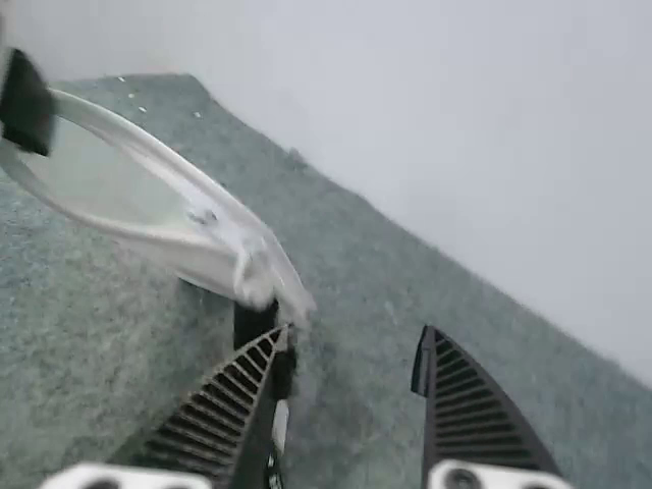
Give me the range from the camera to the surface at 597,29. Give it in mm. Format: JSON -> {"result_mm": 341}
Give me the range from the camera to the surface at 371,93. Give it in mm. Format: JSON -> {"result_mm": 476}
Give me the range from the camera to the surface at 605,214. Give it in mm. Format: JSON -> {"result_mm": 385}
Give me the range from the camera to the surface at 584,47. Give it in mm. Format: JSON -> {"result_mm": 350}
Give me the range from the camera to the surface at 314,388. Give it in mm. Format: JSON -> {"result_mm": 318}
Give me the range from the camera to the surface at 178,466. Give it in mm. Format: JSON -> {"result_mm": 78}
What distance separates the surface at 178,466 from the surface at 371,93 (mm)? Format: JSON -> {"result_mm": 448}
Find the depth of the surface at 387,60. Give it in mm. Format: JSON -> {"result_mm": 453}
